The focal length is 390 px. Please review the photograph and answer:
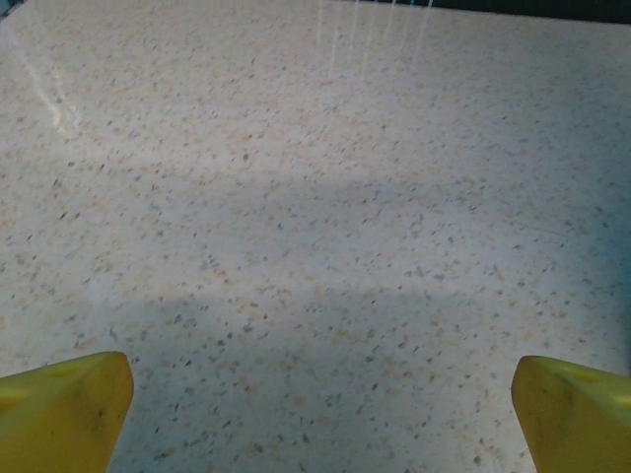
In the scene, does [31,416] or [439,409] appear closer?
[31,416]

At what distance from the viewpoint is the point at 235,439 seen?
0.14m

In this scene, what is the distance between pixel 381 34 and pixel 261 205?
227 millimetres

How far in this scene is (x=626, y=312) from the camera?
18.2cm

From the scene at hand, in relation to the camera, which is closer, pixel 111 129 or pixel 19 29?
pixel 111 129

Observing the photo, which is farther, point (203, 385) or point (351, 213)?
point (351, 213)

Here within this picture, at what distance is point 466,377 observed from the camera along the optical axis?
158mm

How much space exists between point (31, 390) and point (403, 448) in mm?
121

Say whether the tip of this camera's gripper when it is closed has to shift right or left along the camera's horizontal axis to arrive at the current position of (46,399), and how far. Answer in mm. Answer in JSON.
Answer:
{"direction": "left", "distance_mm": 50}

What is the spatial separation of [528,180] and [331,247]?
5.34 inches

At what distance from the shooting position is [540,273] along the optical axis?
193mm

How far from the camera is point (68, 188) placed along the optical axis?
0.21m

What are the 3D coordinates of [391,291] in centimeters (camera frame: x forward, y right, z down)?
(18.1, 3.6, 2.6)

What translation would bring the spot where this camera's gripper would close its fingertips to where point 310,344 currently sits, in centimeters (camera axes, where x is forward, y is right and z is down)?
(6.9, -0.4, 1.2)

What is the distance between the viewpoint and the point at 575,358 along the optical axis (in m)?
0.17

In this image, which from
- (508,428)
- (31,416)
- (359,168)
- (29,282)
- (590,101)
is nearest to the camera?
(31,416)

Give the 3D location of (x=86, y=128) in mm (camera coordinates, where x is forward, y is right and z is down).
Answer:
(237, -143, -67)

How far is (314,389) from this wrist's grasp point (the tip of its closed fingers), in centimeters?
6.4

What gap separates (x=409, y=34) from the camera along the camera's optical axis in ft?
1.13

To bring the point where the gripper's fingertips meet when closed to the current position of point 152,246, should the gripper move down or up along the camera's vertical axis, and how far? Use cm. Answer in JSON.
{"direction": "up", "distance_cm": 2.9}

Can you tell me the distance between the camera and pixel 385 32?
345 millimetres

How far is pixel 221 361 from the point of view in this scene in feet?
0.51

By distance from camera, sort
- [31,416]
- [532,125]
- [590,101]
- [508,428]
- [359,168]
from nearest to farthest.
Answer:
[31,416] → [508,428] → [359,168] → [532,125] → [590,101]

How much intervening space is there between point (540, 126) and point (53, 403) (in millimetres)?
309

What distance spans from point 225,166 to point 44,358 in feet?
0.42

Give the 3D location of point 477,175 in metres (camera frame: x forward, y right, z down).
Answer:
(0.234, 0.099, -0.037)

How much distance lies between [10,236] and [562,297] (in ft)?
0.89
